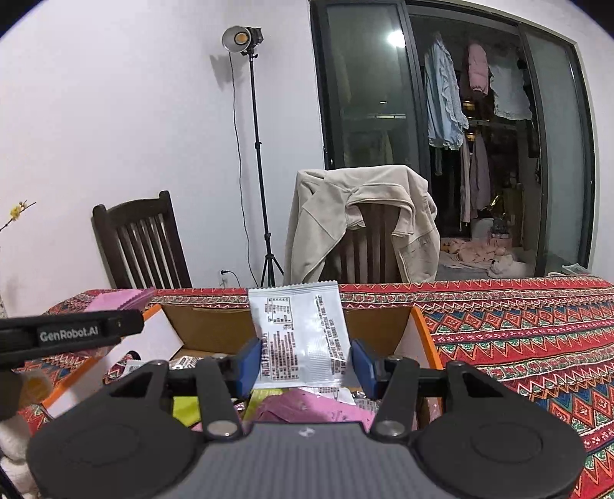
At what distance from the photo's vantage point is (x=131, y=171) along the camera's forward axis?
82.4 cm

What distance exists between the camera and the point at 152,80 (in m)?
0.844

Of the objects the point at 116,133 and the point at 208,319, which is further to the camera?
the point at 116,133

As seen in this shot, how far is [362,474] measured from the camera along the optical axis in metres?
0.042

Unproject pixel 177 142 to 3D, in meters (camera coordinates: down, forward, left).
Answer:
(-0.602, 1.077, 0.585)

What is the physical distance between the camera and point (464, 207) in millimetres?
2636

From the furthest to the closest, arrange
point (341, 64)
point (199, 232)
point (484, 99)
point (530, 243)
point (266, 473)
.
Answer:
point (530, 243), point (484, 99), point (341, 64), point (199, 232), point (266, 473)

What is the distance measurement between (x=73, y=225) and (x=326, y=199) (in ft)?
2.791

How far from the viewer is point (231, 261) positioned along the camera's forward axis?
159.1cm

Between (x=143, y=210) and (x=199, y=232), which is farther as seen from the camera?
(x=199, y=232)

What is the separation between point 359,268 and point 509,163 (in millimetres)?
3207

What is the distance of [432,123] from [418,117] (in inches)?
23.88

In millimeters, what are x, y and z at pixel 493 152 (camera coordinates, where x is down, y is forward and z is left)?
(-1501, 2666, -2236)

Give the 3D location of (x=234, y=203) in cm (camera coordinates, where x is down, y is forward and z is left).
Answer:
(-43.9, 161.4, 43.6)

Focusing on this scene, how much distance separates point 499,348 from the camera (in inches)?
11.70

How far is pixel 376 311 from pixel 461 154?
9.644 ft

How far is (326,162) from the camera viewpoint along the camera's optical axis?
1.714 meters

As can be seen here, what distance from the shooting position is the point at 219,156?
143.5 centimetres

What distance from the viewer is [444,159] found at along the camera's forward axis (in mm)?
2567

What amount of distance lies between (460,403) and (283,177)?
68.00 inches

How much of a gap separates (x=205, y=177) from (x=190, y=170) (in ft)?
0.420

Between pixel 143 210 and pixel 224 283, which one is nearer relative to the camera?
pixel 143 210

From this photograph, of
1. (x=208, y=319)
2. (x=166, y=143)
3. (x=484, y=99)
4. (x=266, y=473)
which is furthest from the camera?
(x=484, y=99)
